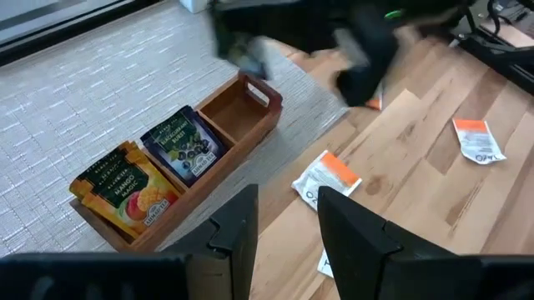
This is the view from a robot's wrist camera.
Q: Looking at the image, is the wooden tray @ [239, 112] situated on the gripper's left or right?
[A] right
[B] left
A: [B]
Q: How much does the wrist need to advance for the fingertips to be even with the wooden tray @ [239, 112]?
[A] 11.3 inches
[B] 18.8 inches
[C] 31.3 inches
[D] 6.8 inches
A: [A]
